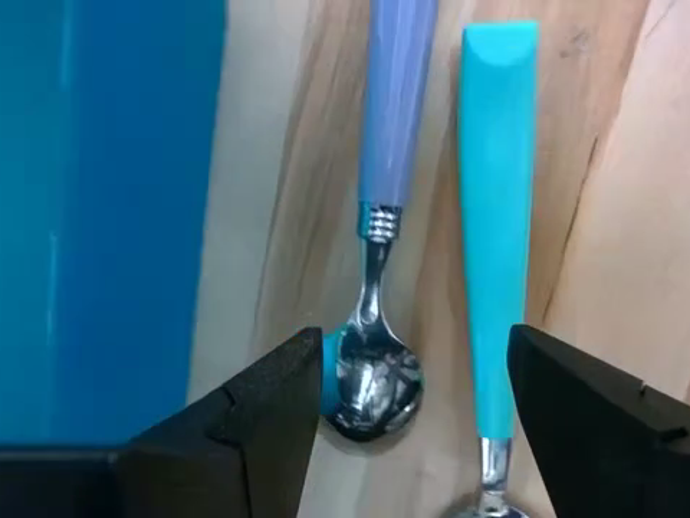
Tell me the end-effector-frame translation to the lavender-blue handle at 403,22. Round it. Left 0 cm / up 7 cm / forward 3 cm
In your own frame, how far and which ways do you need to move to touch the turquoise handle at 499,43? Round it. Right 2 cm / up 7 cm / forward 3 cm
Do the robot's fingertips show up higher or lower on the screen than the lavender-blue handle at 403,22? Lower
